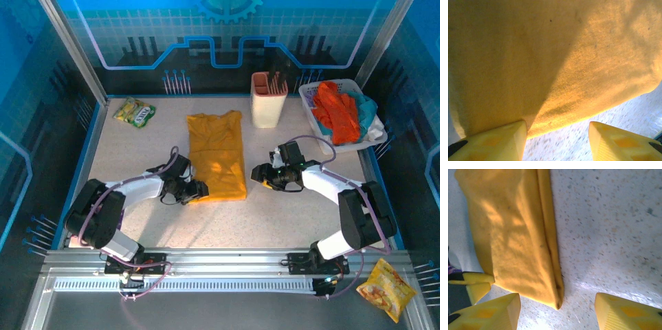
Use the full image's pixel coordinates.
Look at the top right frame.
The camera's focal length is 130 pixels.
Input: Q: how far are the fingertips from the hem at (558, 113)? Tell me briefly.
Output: The hem at (558, 113) is located 1 centimeter from the end effector's fingertips.
